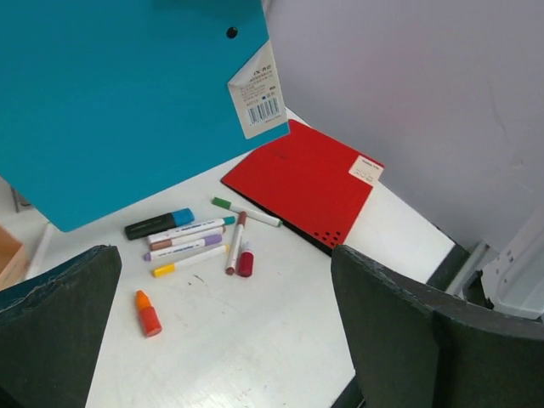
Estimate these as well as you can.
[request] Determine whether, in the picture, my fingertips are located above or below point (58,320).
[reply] Above.
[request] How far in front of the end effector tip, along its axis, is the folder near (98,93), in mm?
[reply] Approximately 157 millimetres.
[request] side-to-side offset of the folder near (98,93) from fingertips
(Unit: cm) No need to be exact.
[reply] Left by 9 centimetres.
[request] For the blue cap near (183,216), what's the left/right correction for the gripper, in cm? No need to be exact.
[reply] Left by 7 centimetres.
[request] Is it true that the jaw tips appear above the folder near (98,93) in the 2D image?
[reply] No.
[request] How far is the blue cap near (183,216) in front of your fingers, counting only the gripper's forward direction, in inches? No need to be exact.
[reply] Approximately 11 inches.
